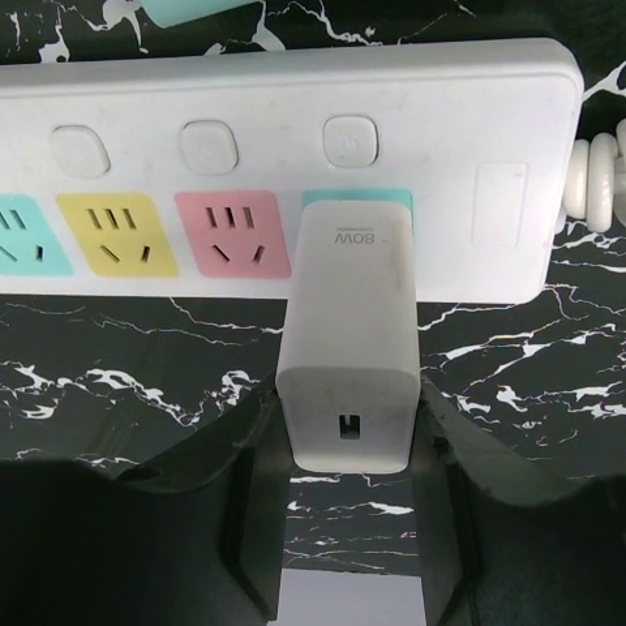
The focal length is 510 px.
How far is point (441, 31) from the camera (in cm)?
14.8
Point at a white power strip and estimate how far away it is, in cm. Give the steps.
Position in the image: (154, 176)
Edges: (262, 54), (262, 298)
Apparent size = 298 − 54 = 244 px
Actual size ≈ 8.0 cm
Depth = focal length × actual size / apparent size = 510 × 8.0 / 244 = 16.7 cm
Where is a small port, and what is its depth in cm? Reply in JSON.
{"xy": [348, 423], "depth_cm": 12.3}
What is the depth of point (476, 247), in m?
0.160
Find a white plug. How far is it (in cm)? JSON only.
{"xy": [348, 364], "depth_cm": 10.9}
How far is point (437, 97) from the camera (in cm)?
13.2
